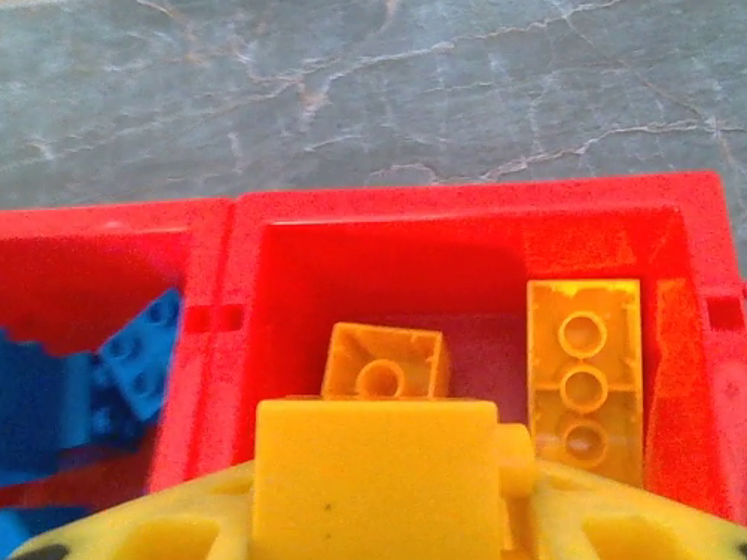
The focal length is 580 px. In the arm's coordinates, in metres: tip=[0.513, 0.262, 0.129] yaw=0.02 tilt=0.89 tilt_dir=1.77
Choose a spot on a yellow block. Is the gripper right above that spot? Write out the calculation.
Yellow block: pixel (374, 493)
Spot straight below the gripper: (401, 483)
Error right in the image ≈ 0.003 m
Error up in the image ≈ -0.002 m
Image right, in the arm's axes = (cos(yaw), sin(yaw)) = (cos(0.02), sin(0.02)) = (1.000, 0.020)
Image up, in the arm's axes = (-sin(yaw), cos(yaw)) = (-0.020, 1.000)
Move = error right × image right + error up × image up = 0.003 × (1.000, 0.020) + (-0.002) × (-0.020, 1.000) = (0.003, -0.002) m
Goal = tip + move = (0.513, 0.262) + (0.003, -0.002) = (0.516, 0.260) m
Distance to move = √(0.003² + (-0.002)²) = 0.004 m
Lined up (within 0.02 m)? 0.004 < 0.02, so yes
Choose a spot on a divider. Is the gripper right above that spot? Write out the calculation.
Divider: pixel (203, 343)
Spot straight below the gripper: (401, 483)
Error right in the image ≈ -0.053 m
Error up in the image ≈ 0.034 m
Image right, in the arm's axes = (cos(yaw), sin(yaw)) = (cos(0.02), sin(0.02)) = (1.000, 0.020)
Image up, in the arm's axes = (-sin(yaw), cos(yaw)) = (-0.020, 1.000)
Move = error right × image right + error up × image up = -0.053 × (1.000, 0.020) + 0.034 × (-0.020, 1.000) = (-0.054, 0.033) m
Goal = tip + move = (0.513, 0.262) + (-0.054, 0.033) = (0.459, 0.295) m
Distance to move = √((-0.054)² + 0.033²) = 0.063 m
Lined up (within 0.02 m)? 0.063 ≥ 0.02, so no
